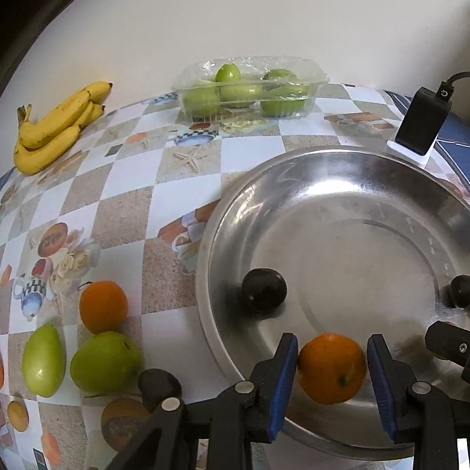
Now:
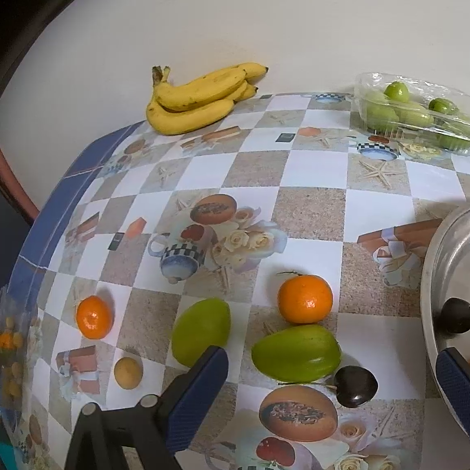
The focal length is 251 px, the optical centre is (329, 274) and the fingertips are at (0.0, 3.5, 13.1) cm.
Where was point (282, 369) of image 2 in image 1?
[91, 383]
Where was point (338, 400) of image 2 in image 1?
[145, 407]
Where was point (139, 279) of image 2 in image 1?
[11, 324]
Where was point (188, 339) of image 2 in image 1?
[31, 370]
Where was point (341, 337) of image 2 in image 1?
[145, 339]
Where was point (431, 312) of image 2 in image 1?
[211, 292]
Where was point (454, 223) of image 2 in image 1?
[247, 186]
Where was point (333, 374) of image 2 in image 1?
[136, 380]
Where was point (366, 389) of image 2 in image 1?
[170, 391]
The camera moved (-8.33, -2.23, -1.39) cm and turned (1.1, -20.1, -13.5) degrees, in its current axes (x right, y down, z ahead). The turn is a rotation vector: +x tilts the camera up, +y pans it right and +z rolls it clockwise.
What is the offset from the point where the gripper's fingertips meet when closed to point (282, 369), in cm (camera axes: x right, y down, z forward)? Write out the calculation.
Match in image 1: (91, 383)
Lens distortion: too large to triangulate
Depth by eye: about 13.7 cm
Right of the camera: about -2.7 cm
Down from the camera: about 5.5 cm
Offset = (right, down, depth) - fingertips = (-2.7, 5.5, 13.7) - (0.0, 3.5, 13.1) = (-2.7, 2.0, 0.6) cm
Between the fingers? no
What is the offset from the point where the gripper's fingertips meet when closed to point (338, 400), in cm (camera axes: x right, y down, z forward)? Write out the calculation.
Match in image 1: (145, 407)
Lens distortion: too large to triangulate
Depth by eye: about 14.3 cm
Right of the camera: about 0.5 cm
Down from the camera: about 7.9 cm
Offset = (right, down, depth) - fingertips = (0.5, 7.9, 14.3) - (0.0, 3.5, 13.1) = (0.5, 4.4, 1.2) cm
Between the fingers? no
